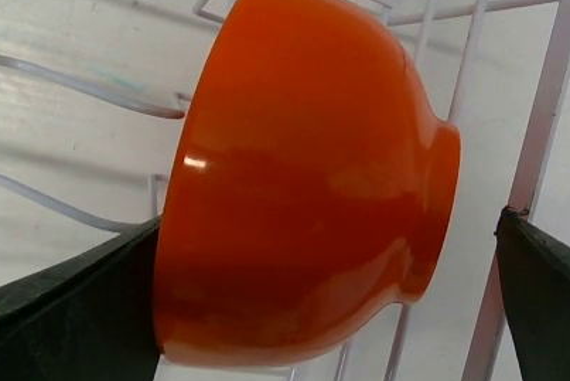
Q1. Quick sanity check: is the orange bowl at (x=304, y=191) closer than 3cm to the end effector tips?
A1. Nope

